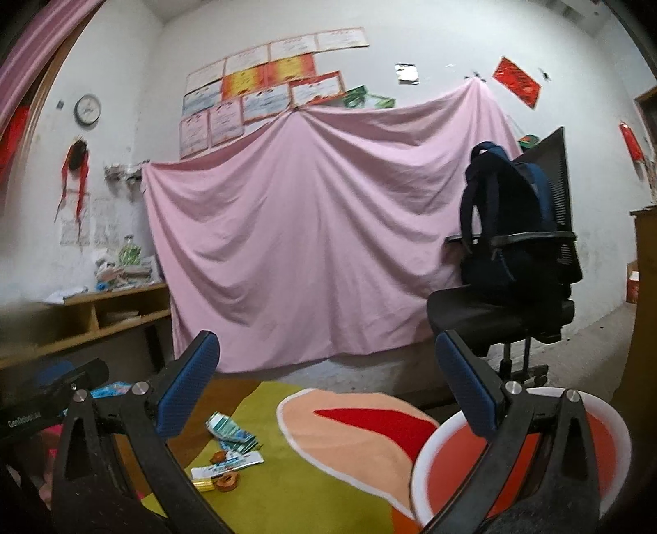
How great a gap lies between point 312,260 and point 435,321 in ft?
1.892

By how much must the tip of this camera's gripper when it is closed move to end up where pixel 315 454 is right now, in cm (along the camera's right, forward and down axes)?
(-1.0, 7.8, 16.4)

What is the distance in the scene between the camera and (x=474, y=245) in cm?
68.3

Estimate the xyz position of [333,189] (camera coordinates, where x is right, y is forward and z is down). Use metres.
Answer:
(0.040, 1.043, -0.308)

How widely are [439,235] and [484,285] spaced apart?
39.8cm

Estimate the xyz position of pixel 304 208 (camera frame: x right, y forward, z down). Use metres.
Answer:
(-0.084, 1.066, -0.228)

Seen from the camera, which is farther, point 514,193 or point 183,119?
point 183,119

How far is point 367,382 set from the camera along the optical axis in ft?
3.516

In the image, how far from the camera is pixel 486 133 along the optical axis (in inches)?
35.99

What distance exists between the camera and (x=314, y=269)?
3.500 ft

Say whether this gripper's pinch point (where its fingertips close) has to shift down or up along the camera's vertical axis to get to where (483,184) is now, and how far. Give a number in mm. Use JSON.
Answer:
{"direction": "up", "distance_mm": 252}

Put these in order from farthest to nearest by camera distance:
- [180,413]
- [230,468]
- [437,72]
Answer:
[437,72], [230,468], [180,413]

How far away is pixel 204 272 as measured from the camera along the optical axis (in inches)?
41.35

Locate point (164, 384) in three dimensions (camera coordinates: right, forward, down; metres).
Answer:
(-0.053, 0.064, 0.041)

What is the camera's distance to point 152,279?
1.056 metres

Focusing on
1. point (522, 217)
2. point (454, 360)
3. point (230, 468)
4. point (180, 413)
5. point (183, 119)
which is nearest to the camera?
point (180, 413)

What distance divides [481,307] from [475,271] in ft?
0.443

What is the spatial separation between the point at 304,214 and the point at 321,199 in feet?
0.319

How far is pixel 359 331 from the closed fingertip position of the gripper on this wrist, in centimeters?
95.4

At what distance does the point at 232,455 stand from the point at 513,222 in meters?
0.716

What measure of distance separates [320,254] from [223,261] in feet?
1.429

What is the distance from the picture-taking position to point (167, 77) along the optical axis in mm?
1174

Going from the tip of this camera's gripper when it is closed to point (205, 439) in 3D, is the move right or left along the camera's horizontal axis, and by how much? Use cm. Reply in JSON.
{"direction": "left", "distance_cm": 14.9}

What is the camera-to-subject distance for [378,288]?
40.45 inches

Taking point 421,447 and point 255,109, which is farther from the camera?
point 255,109

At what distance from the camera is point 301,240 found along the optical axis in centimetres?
107.0
